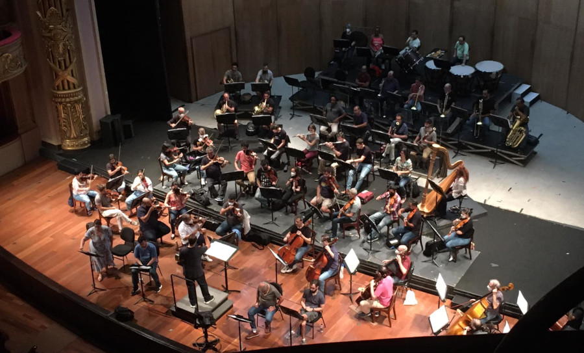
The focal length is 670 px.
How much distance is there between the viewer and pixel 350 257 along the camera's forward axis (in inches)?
408

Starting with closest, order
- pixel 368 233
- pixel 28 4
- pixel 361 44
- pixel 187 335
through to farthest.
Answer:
pixel 187 335
pixel 368 233
pixel 28 4
pixel 361 44

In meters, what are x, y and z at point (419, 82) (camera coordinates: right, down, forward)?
(2.96, -2.17, 15.52)

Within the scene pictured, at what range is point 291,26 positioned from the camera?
779 inches

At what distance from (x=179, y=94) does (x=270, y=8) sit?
12.1 feet

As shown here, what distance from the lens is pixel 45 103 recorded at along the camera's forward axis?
15594 millimetres

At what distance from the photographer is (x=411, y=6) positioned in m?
19.1

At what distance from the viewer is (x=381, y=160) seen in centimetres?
1464

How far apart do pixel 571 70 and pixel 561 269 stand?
7.31m

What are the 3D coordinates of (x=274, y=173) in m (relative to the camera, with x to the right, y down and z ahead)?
(-0.35, -0.06, 12.97)

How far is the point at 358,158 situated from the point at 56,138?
730cm

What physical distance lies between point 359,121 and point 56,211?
21.9 feet

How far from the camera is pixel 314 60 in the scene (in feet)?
66.4

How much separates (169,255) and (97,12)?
782cm

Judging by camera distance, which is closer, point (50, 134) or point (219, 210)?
point (219, 210)

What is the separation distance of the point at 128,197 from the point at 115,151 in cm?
274

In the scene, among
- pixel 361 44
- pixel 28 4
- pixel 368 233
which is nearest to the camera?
pixel 368 233

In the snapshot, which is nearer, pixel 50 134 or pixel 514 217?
pixel 514 217

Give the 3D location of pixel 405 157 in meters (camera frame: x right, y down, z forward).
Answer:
(2.36, -0.39, 13.88)

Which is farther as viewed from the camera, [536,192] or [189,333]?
[536,192]

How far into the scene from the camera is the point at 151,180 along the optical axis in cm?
1446

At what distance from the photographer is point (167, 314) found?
10703 millimetres

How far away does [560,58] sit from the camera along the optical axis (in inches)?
656
